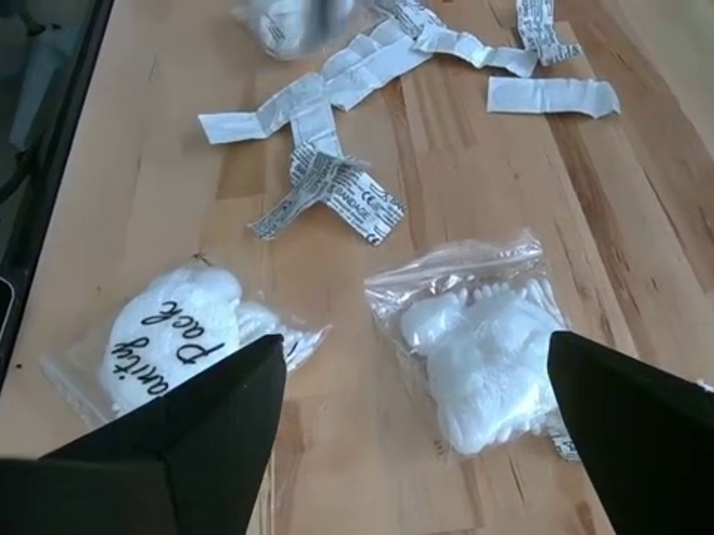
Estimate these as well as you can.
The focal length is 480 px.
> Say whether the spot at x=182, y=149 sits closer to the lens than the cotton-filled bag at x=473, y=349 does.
Nope
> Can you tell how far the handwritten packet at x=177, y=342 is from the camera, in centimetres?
Roughly 22cm
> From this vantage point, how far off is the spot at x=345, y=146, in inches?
Roughly 12in
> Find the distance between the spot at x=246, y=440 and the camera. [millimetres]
Roughly 82mm
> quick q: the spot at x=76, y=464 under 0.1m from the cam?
Yep
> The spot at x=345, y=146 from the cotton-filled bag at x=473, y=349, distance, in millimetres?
Roughly 162mm
